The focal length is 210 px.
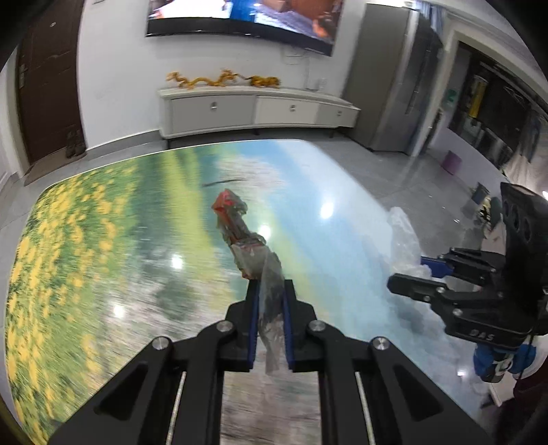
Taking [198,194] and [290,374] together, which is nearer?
[290,374]

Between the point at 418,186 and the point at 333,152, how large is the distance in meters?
0.902

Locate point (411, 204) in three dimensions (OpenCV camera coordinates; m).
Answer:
(1.048, -0.197, 1.307)

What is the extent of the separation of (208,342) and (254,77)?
5.410 feet

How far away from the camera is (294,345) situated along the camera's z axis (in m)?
0.069

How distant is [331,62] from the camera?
1.483m

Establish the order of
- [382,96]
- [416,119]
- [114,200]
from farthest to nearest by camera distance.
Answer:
[416,119]
[382,96]
[114,200]

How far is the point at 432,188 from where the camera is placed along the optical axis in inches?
66.71

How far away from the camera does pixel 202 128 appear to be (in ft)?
3.906

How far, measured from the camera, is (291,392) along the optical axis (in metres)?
0.122

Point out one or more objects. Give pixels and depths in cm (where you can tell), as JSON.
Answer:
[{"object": "red-and-clear wrapper", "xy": [239, 233]}, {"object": "table", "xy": [102, 239], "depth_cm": 18.0}, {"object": "white cabinet", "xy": [253, 109], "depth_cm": 127.7}]

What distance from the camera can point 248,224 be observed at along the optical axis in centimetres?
23.3

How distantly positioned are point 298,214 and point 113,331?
0.777 feet

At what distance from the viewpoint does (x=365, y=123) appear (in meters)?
1.775

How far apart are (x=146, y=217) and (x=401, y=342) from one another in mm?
306

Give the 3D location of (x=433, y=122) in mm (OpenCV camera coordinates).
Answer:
(2455, -1637, 2159)

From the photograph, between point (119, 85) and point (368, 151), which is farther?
point (368, 151)

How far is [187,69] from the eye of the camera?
1025 millimetres
